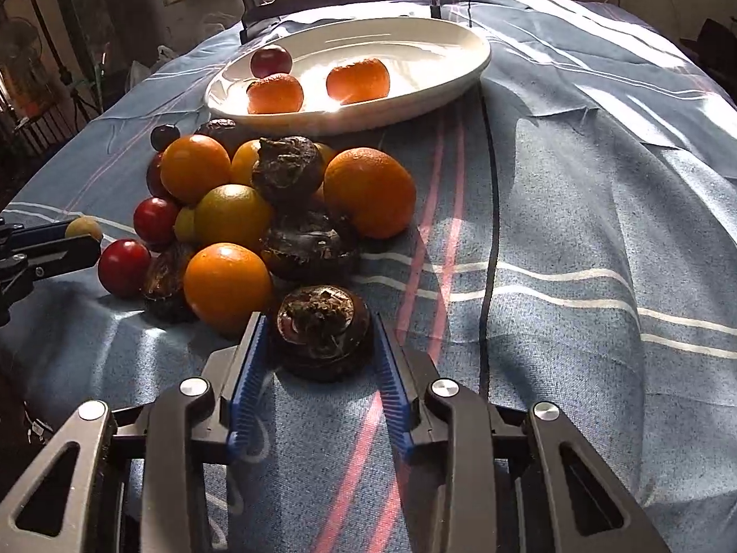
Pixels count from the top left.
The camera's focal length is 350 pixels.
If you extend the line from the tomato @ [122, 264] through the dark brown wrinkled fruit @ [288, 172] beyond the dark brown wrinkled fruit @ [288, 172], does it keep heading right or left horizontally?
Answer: Right.
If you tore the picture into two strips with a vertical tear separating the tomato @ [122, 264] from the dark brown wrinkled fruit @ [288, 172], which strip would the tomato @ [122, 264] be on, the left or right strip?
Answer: Left.
